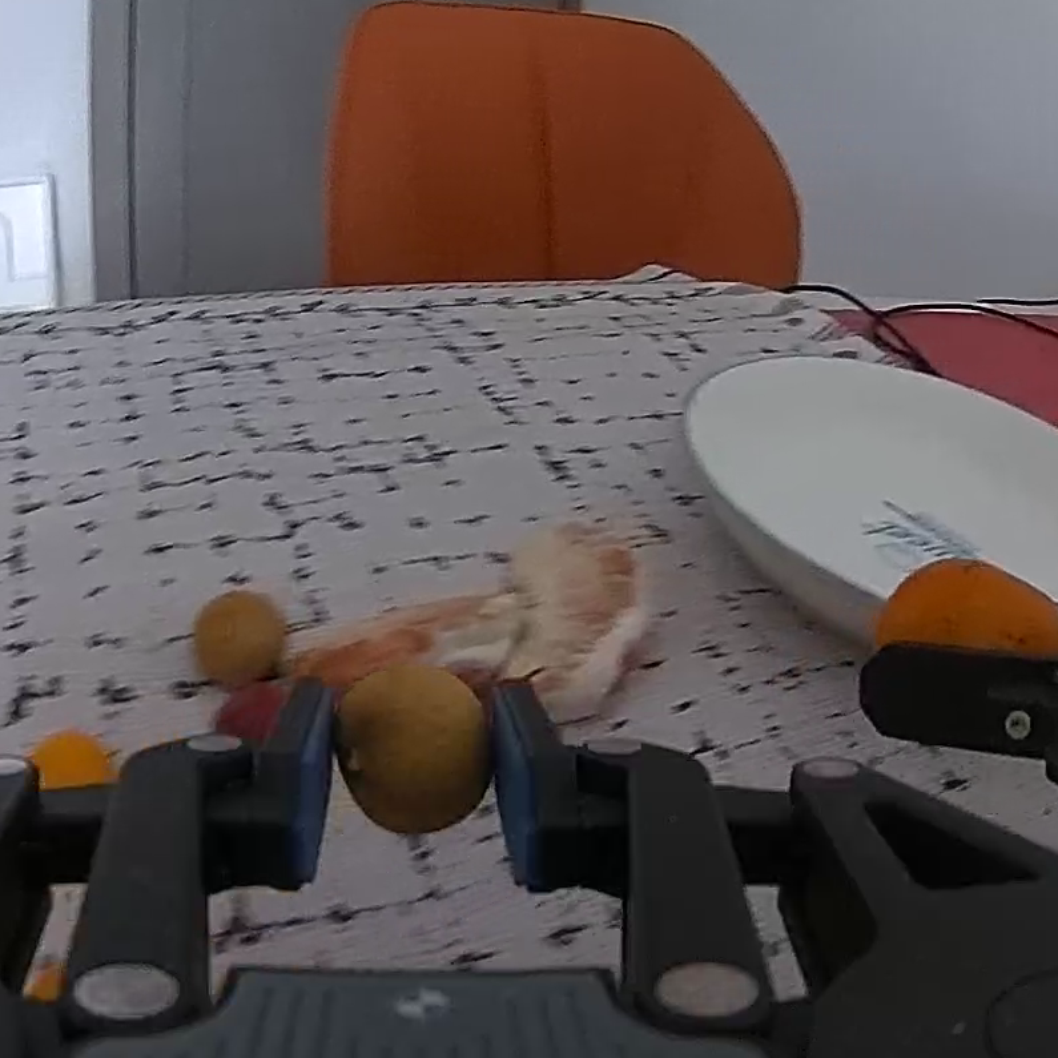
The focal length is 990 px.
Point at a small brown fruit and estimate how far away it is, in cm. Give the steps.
Position in the image: (410, 721)
Edges: (407, 664), (420, 834)
Apparent span = √((420 − 407)² + (834 − 664)²) = 170 px
Actual span ≈ 2.3 cm
Distance = focal length × actual span / apparent span = 990 × 2.3 / 170 = 13.4 cm
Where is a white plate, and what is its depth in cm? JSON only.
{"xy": [845, 475], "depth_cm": 38.0}
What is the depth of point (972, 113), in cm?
94.2
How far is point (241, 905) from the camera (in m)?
0.202
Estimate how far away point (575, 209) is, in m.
0.862
